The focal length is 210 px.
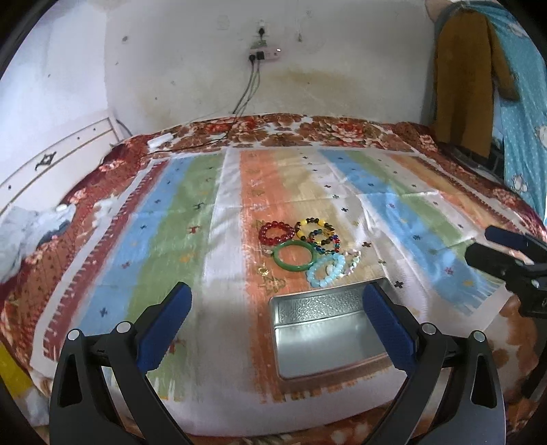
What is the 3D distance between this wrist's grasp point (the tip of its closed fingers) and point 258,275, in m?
0.195

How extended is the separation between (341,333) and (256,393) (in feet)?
0.421

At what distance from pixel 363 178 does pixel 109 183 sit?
0.903 metres

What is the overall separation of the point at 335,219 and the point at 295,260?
0.148 metres

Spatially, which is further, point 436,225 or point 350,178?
point 350,178

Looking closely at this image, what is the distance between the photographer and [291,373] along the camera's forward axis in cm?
19.3

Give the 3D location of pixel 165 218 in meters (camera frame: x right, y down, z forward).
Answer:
(-0.257, -0.017, 0.436)

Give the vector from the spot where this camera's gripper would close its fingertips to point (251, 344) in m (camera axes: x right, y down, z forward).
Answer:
(-0.031, 0.109, 0.095)

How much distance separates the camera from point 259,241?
15.15 inches

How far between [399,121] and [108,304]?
1.615m

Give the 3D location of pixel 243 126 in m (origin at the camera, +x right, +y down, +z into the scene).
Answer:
(-0.175, -0.525, 1.011)

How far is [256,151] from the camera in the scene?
0.781 m

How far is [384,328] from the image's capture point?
0.264 ft

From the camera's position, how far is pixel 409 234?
39.9 cm

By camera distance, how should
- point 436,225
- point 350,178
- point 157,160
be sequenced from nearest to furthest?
point 436,225
point 350,178
point 157,160

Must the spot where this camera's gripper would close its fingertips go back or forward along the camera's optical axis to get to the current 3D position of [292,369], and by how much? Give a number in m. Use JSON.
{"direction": "forward", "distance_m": 0.067}

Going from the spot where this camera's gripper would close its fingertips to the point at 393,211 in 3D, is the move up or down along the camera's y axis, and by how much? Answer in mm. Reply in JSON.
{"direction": "up", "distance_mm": 72}

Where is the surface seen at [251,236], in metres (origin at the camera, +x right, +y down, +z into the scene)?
(-0.048, 0.020, 0.394)

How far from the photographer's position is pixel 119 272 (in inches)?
11.75

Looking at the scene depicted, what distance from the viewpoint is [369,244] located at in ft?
1.228

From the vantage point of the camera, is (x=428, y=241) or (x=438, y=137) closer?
(x=428, y=241)

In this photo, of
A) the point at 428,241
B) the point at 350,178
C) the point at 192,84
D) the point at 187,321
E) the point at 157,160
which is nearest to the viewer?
the point at 187,321

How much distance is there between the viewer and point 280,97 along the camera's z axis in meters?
1.003

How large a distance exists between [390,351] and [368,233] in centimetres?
35.7

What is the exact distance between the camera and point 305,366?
0.656ft

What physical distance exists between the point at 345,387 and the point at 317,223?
12.47 inches

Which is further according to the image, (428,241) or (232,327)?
(428,241)
